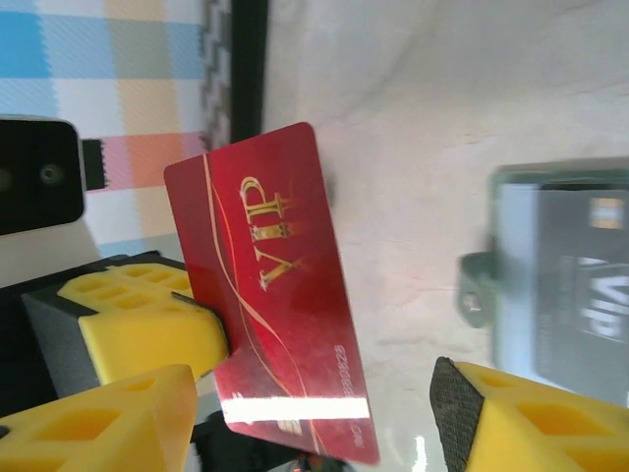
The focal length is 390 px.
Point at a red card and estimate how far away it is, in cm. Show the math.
Location: (250, 202)
Edge pixels: (237, 144), (299, 447)
Apparent size = √((299 − 237)² + (447 − 144)²) = 309 px
Physical size ≈ 8.4 cm
Distance = focal length × physical size / apparent size = 390 × 8.4 / 309 = 10.6 cm
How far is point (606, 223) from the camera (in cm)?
13.8
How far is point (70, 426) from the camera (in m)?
0.069
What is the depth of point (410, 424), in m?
0.295
